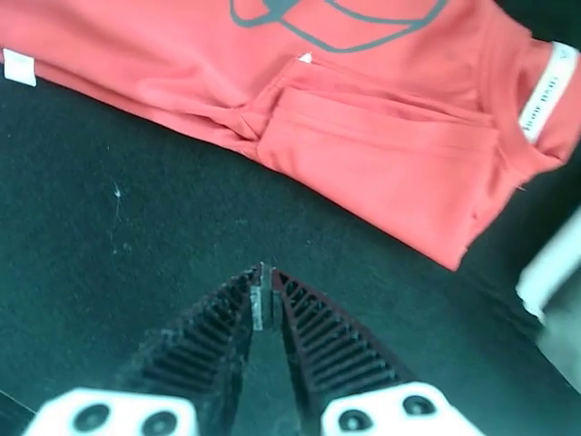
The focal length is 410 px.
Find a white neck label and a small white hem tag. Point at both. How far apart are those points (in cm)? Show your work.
White neck label: at (544, 95), depth ≈ 22.5 cm
Small white hem tag: at (15, 67), depth ≈ 21.4 cm
Offset across the image ≈ 28.1 cm
Depth offset = 22.5 - 21.4 = 1.1 cm
Distance = √(offset across the image² + depth offset²) = √(28.1² + 1.1²) = 28.1 cm
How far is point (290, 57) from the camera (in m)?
0.22
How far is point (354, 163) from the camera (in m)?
0.23
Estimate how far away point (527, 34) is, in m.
0.22
